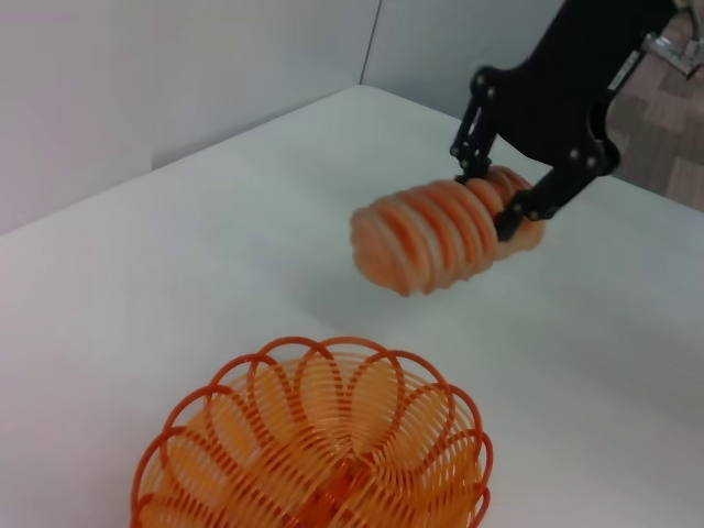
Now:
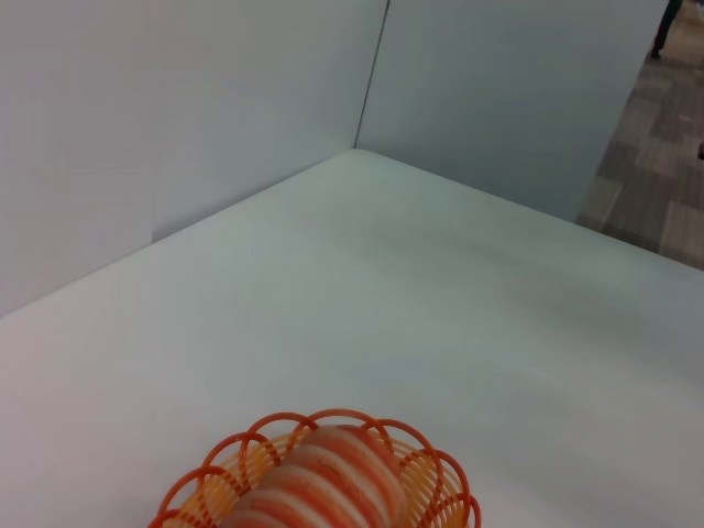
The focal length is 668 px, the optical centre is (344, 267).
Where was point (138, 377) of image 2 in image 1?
[140, 302]
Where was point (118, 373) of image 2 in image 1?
[119, 297]
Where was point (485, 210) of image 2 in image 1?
[497, 150]
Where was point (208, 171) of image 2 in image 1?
[212, 97]
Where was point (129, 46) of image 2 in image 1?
out of view
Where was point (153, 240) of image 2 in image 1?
[153, 166]
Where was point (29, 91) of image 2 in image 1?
out of view
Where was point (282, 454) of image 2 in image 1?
[291, 379]
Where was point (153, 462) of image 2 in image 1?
[157, 385]
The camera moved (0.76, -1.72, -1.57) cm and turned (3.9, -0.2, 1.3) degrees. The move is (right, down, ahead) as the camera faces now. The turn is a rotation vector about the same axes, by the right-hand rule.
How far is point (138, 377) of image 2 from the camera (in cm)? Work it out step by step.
In image 1: (140, 302)
Lens distortion: small
Without the rotation = (140, 302) rotated by (-3.9, 0.2, -1.3) degrees = (143, 352)
Shift in y = 352 - 377 = -25 px
Pixels from centre = 352 - 267 = 85 px
Depth = (focal length · move down - pixels from centre · move ahead) / shift = (668 · (-1.72) - 85 · (-1.57)) / (-25) = (-1148.96 - (-133.45)) / (-25) = -1015.51 / (-25) = 40.6 cm
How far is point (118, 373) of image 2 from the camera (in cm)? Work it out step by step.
In image 1: (119, 297)
Lens distortion: small
Without the rotation = (119, 297) rotated by (-3.9, 0.2, -1.3) degrees = (122, 348)
Shift in y = 348 - 373 = -25 px
Pixels from centre = 348 - 267 = 81 px
Depth = (focal length · move down - pixels from centre · move ahead) / shift = (668 · (-1.72) - 81 · (-1.57)) / (-25) = (-1148.96 - (-127.17)) / (-25) = -1021.79 / (-25) = 40.9 cm
